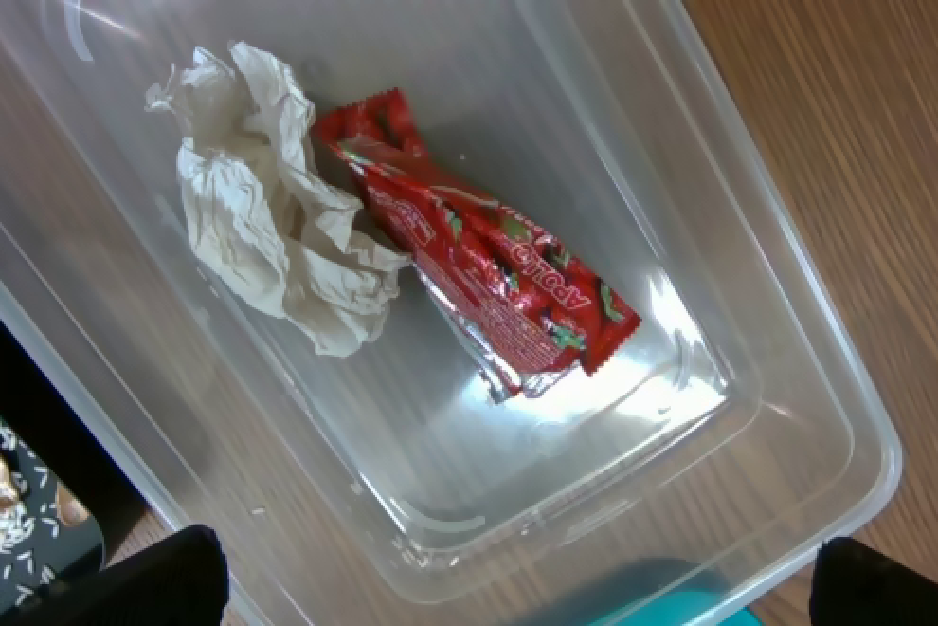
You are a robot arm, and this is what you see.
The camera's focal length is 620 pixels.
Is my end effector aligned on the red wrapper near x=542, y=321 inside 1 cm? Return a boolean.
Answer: false
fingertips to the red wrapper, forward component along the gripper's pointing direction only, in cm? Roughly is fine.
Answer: 13 cm
